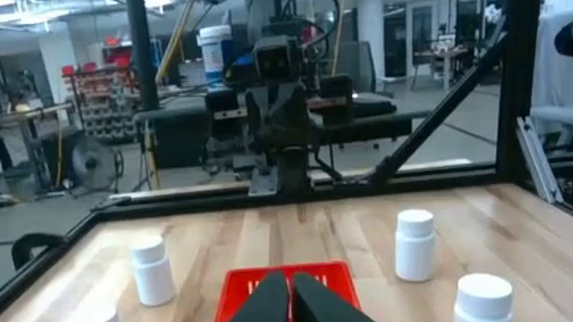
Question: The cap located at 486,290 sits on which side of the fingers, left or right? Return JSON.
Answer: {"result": "right"}

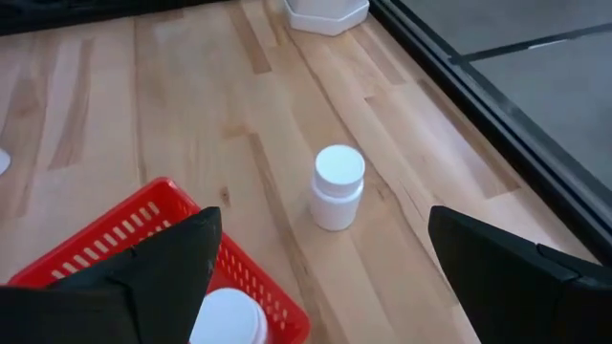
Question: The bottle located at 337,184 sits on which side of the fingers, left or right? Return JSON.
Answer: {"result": "right"}

